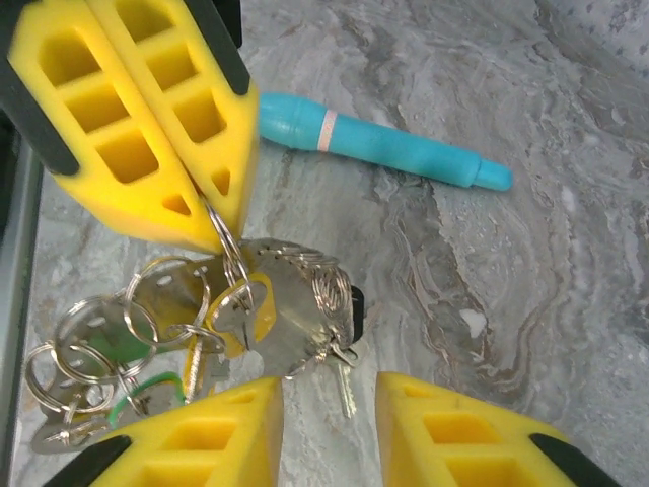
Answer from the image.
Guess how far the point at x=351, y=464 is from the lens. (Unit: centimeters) 22.5 centimeters
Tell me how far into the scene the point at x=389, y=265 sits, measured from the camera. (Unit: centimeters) 30.6 centimeters
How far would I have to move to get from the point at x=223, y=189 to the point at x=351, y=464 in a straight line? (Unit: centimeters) 19.3 centimeters
